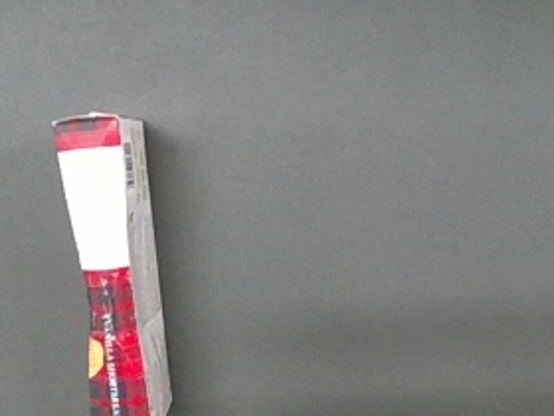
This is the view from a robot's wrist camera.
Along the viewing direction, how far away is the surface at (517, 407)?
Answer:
55.1 cm
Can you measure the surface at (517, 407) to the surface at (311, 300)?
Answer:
17.1 cm
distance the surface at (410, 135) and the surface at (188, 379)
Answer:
23.2 cm
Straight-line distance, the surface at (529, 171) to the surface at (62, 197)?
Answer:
32.5 cm
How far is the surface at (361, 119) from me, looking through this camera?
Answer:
53.0 cm
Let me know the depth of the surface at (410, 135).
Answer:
53.2 cm
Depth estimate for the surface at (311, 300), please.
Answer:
54.2 cm
